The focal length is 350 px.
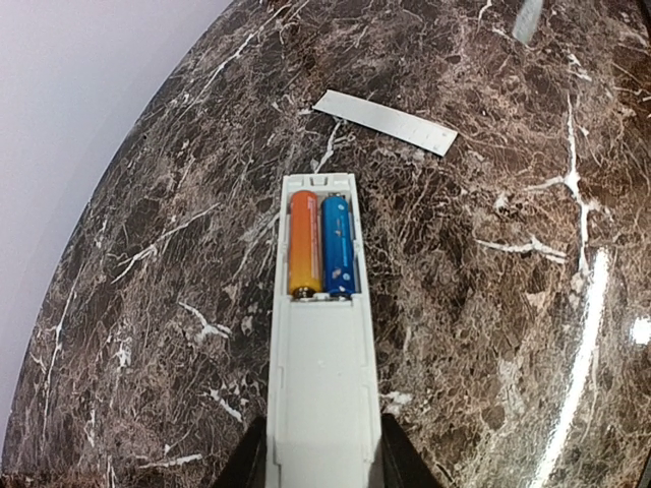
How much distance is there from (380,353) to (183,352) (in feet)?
0.582

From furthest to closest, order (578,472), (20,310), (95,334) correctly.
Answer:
(20,310) → (95,334) → (578,472)

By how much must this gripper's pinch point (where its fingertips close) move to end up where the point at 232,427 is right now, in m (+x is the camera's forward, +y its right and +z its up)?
(0.157, -0.071, -0.092)

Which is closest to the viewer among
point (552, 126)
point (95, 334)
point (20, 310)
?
point (552, 126)

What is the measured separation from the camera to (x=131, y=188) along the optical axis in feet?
1.381

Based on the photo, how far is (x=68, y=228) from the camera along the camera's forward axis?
0.463 metres

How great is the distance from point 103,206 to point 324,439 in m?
0.484

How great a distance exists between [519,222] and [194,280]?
286 mm

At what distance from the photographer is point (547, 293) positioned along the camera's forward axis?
8.05 inches

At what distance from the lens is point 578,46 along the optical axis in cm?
26.3

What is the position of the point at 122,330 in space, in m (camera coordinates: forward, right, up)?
(0.331, -0.211, -0.093)

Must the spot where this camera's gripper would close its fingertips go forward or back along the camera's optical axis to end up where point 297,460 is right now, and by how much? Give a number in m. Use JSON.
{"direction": "back", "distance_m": 0.020}

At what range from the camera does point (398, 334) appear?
234mm

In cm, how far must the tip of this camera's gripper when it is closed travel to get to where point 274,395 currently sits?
2.2

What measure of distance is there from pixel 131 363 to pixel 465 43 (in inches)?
19.39

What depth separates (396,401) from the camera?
0.711 feet

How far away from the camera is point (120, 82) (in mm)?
477

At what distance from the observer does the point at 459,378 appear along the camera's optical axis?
20.7 cm

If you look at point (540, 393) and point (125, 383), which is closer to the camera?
point (540, 393)

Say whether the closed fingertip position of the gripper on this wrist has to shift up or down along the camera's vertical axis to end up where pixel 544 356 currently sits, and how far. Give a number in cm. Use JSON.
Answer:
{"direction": "down", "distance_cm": 2.0}

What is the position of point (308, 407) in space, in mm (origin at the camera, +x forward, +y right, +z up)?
(81, -2, -41)

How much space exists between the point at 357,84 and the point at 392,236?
0.593 feet

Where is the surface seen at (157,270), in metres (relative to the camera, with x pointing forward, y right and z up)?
(0.343, -0.169, -0.027)

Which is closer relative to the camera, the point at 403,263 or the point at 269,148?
the point at 403,263

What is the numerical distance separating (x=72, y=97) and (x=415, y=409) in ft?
1.955

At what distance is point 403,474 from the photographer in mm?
62

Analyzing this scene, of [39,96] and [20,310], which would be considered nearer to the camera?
[39,96]
